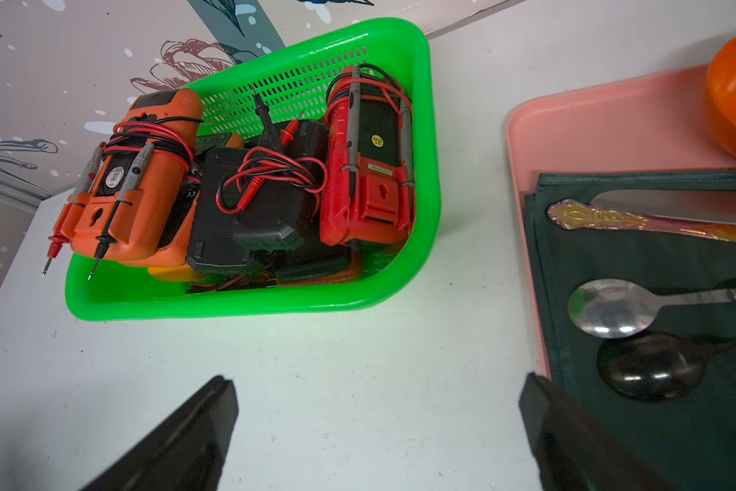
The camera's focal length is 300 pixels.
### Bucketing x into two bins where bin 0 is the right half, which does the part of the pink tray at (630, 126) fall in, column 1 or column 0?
column 0

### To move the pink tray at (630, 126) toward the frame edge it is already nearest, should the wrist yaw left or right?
left

